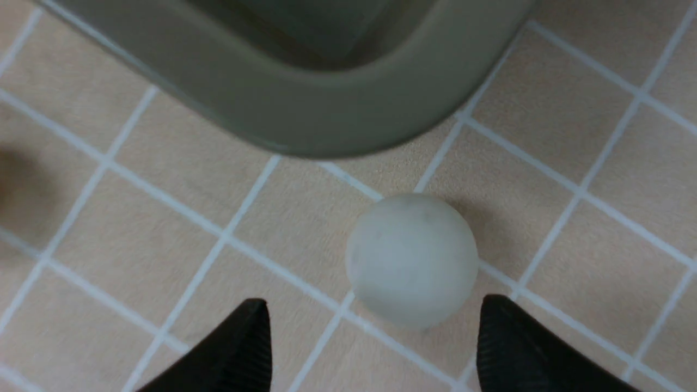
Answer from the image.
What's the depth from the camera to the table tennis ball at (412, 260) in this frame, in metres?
0.139 m
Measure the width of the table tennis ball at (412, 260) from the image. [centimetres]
4.0 cm
